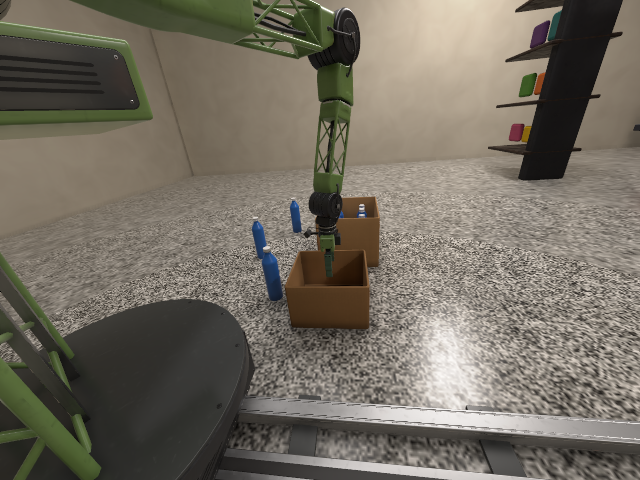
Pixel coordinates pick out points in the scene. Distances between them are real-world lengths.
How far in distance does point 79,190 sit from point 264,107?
268.5 centimetres

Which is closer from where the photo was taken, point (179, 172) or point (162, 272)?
point (162, 272)

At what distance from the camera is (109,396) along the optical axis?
1.369 feet

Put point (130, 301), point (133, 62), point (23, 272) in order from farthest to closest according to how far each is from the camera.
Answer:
point (23, 272)
point (130, 301)
point (133, 62)

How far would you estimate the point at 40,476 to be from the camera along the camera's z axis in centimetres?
32.2

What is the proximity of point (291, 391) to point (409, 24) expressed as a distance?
4436 millimetres

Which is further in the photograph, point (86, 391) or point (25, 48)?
point (86, 391)

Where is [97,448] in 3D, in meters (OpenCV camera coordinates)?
(-0.319, 0.299, 0.347)

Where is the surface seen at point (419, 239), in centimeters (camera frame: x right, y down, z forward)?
(59.0, -0.3, 143.5)

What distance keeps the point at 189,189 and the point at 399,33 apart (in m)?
3.64

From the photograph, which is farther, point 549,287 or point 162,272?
point 162,272

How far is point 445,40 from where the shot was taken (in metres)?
3.31

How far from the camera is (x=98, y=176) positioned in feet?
9.45

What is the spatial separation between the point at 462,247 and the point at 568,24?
7.093ft

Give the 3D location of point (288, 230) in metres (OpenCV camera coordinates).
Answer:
(-0.225, -0.068, 1.731)

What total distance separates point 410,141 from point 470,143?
92.0 cm

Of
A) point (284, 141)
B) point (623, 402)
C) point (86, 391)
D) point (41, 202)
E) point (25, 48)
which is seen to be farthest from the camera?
point (284, 141)

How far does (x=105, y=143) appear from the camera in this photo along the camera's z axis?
297.3 centimetres

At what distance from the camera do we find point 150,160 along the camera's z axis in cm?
363.2

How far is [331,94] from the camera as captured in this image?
0.71 m

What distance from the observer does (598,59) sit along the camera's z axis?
76.99 inches

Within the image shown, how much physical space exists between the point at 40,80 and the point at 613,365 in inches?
49.03

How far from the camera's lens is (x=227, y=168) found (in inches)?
174.08
